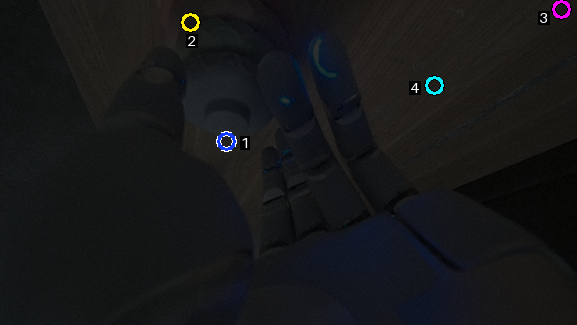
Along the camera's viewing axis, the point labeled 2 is 15 cm out.
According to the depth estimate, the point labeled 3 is 21 cm from the camera.
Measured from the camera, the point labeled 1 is 37 cm away.
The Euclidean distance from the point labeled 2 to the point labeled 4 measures 26 cm.
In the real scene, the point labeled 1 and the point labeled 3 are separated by 37 cm, point to point.
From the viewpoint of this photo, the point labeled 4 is 29 cm away.
